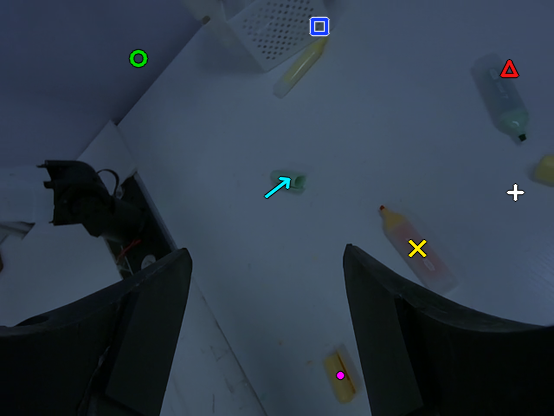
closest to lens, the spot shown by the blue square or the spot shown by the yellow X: the spot shown by the yellow X
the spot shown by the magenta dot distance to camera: 31.2 centimetres
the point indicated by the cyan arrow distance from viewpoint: 40.9 centimetres
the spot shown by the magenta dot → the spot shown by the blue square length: 43.7 centimetres
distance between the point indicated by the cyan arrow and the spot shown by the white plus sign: 22.7 centimetres
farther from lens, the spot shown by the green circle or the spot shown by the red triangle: the spot shown by the green circle
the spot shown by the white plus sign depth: 30.4 centimetres
